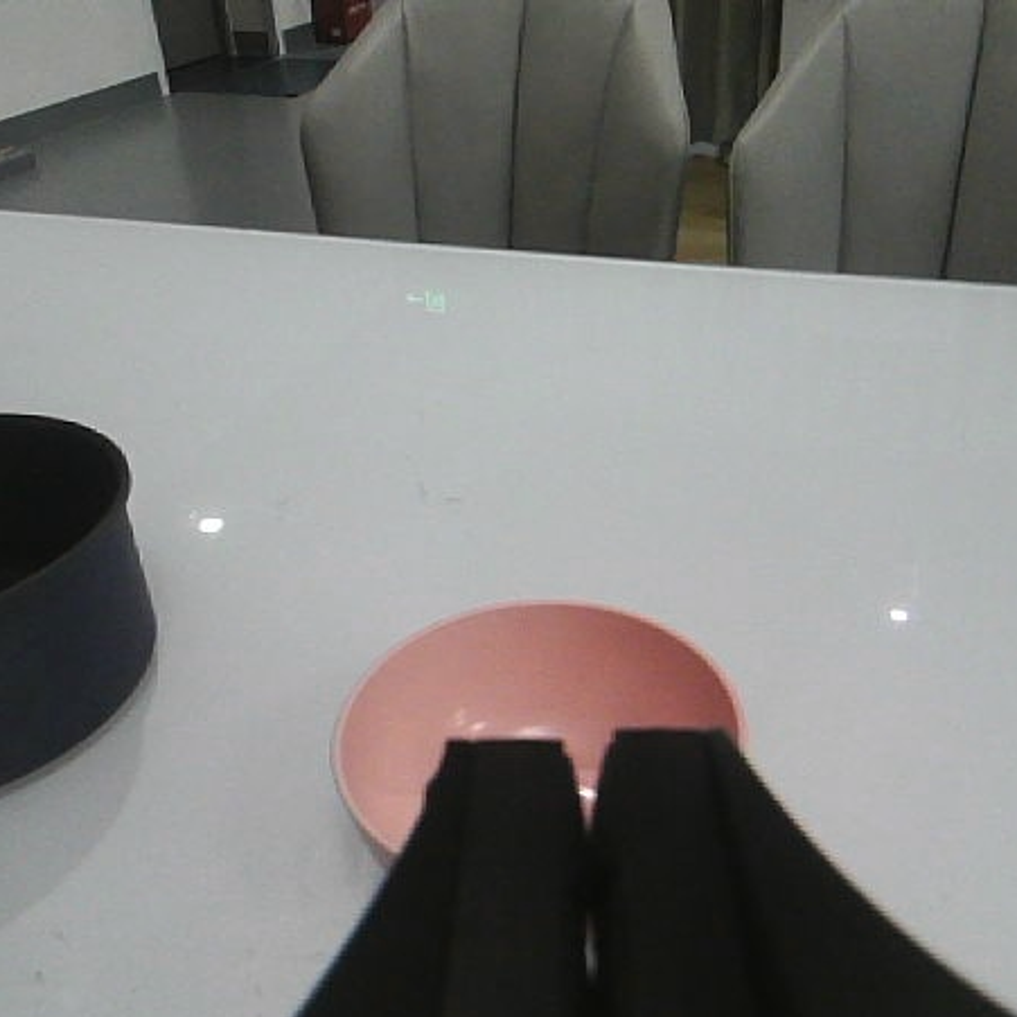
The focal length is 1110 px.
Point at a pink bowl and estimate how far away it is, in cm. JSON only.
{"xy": [564, 670], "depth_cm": 42.1}
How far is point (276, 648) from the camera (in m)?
0.494
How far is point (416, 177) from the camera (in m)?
1.395
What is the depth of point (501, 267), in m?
0.910
